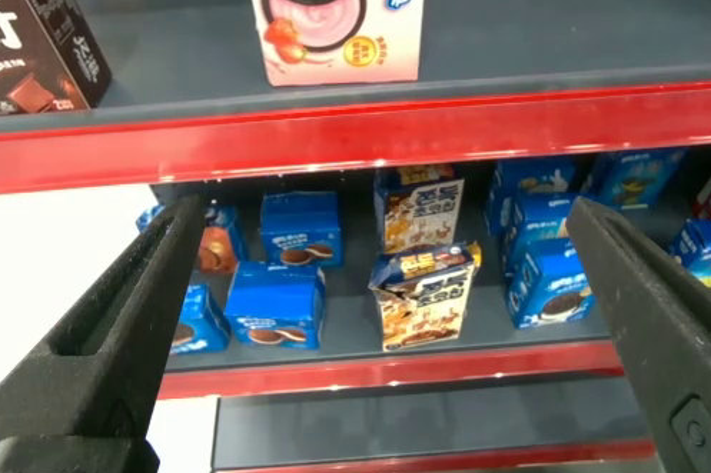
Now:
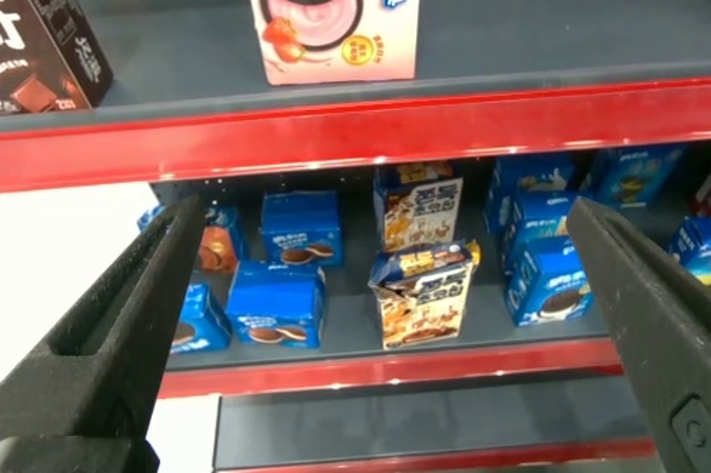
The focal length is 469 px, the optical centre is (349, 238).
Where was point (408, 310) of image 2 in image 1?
[408, 312]
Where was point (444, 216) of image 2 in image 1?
[444, 217]
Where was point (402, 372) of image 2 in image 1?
[401, 374]
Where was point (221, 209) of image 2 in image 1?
[220, 209]
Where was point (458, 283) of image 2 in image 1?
[459, 285]
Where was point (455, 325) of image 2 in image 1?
[456, 327]
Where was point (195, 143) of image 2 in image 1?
[195, 145]
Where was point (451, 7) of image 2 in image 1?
[454, 8]
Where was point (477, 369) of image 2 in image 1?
[476, 371]
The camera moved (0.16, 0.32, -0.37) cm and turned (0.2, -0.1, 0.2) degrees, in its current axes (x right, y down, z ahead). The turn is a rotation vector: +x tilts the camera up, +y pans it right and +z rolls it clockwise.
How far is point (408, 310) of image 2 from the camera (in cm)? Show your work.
Match in image 1: (408, 312)
Lens distortion: small
Without the rotation = (408, 312) rotated by (-0.2, 0.1, -0.2) degrees = (409, 313)
Shift in y = 313 − 310 = 3 px, too small to triangulate
Depth by eye ≈ 53.7 cm
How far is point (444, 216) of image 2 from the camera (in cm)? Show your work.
Match in image 1: (444, 217)
Lens distortion: small
Without the rotation = (444, 217) rotated by (-0.2, 0.1, -0.2) degrees = (445, 218)
Shift in y = 218 − 216 = 2 px, too small to triangulate
Depth by eye ≈ 62.8 cm
